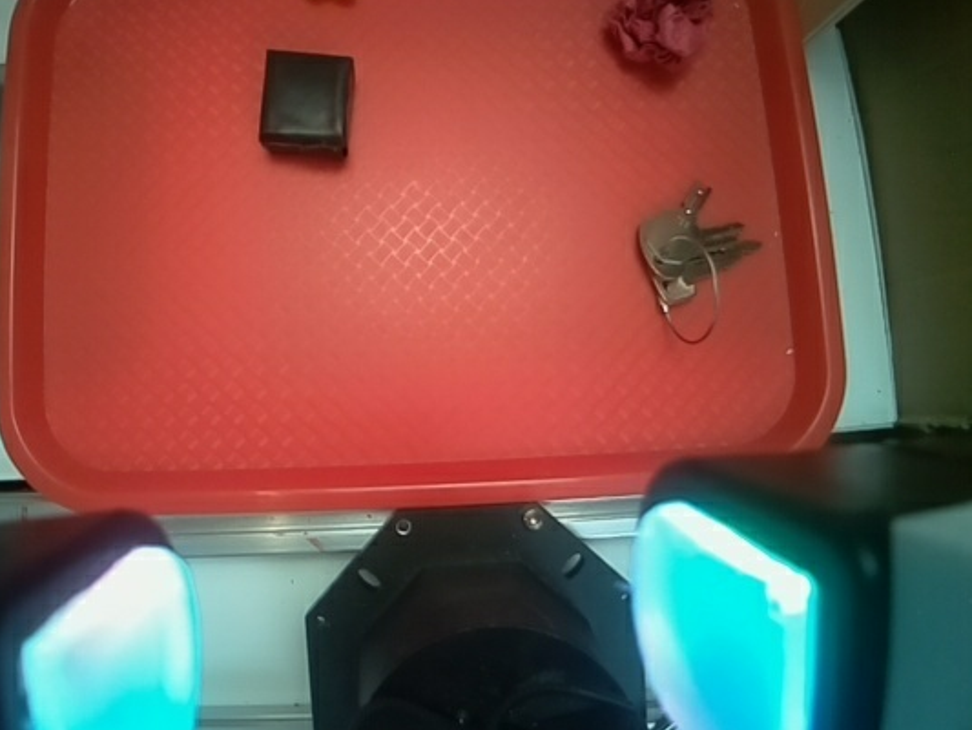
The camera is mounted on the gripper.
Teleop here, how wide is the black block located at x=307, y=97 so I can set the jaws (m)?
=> Best guess: 0.041 m.
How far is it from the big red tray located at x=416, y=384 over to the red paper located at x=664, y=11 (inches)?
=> That's roughly 8.4 in.
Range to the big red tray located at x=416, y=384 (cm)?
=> The depth is 29.5 cm.
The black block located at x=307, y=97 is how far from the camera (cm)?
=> About 28.4 cm from the camera.
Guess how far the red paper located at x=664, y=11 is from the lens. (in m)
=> I'd say 0.275 m.
